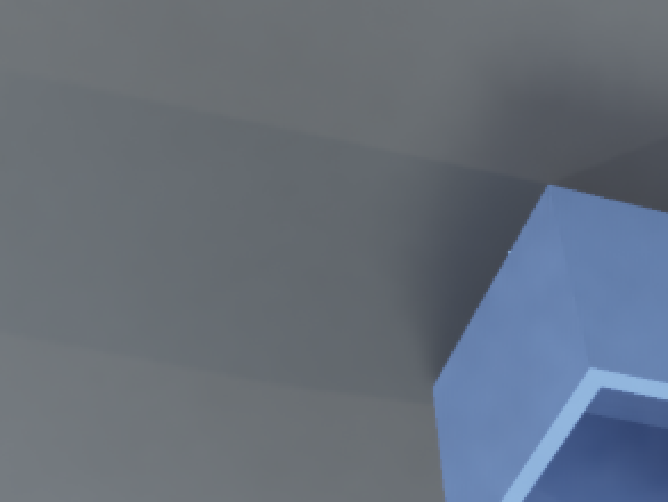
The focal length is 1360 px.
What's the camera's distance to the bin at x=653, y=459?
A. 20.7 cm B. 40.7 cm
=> B. 40.7 cm
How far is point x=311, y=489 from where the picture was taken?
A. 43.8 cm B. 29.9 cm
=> A. 43.8 cm
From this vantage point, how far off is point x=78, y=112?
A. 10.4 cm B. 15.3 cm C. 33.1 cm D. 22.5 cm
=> C. 33.1 cm
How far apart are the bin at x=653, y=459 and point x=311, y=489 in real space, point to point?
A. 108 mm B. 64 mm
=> A. 108 mm
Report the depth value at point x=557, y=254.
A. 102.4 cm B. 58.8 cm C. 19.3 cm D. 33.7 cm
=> D. 33.7 cm
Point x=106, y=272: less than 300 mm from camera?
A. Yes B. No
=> B. No
